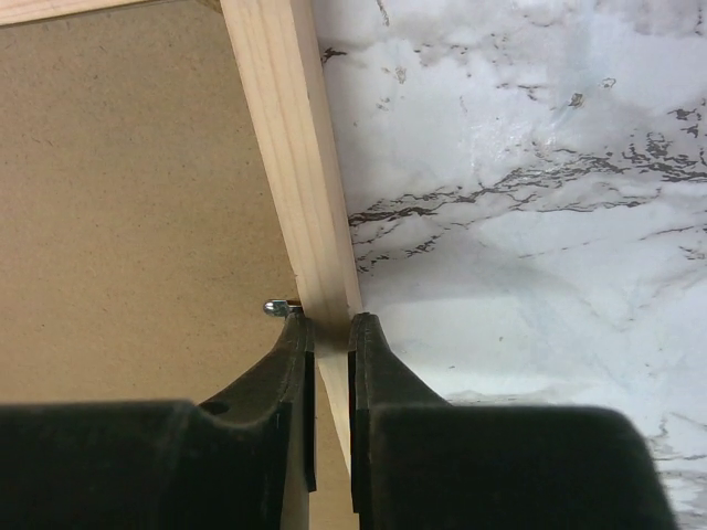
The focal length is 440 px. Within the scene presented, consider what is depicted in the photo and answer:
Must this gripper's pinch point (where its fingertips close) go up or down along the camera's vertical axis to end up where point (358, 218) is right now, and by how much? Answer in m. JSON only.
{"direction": "up", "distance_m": 0.035}

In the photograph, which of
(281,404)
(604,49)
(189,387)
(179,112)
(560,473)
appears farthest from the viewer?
(189,387)

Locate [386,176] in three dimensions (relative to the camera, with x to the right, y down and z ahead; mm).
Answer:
(9, -27, 130)

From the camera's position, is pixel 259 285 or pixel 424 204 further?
pixel 259 285

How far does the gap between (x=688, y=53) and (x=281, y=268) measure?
0.129m

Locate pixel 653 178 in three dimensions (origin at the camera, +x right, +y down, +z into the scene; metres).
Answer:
(0.084, -0.025, 0.122)

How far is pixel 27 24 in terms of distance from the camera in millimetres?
116

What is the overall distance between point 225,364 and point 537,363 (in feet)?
0.422

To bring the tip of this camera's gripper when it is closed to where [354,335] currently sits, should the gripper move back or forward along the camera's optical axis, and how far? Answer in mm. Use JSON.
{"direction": "back", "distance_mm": 22}

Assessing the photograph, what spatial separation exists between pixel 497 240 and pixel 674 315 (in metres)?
0.071

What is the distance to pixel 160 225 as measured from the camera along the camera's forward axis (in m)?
0.149

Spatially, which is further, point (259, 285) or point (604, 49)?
point (259, 285)

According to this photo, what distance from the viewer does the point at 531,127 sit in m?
0.117

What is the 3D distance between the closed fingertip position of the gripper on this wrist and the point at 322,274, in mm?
23

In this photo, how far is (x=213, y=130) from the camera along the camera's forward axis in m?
0.127

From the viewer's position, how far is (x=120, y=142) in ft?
0.435

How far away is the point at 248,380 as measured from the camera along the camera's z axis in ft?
0.292

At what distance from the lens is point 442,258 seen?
0.145m

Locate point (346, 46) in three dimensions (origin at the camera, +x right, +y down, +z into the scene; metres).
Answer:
(-0.003, -0.056, 0.110)

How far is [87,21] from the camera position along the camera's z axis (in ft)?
0.373

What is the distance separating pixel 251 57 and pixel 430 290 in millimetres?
93

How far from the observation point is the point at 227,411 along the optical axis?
0.070 metres

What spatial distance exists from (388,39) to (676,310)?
132 mm

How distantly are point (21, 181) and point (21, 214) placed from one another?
14 mm

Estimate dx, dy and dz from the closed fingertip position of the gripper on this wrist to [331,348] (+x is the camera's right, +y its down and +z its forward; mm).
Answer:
(-2, 8, 0)

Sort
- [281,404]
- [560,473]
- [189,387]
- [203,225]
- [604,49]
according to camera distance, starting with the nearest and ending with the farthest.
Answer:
[560,473] < [281,404] < [604,49] < [203,225] < [189,387]

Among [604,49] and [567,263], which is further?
[567,263]
